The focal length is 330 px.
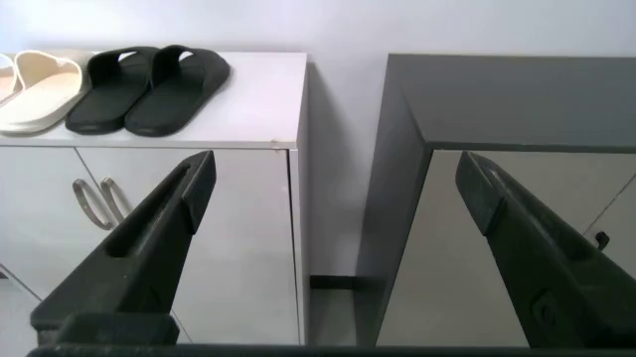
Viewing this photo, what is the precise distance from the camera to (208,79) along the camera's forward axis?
1.709 feet
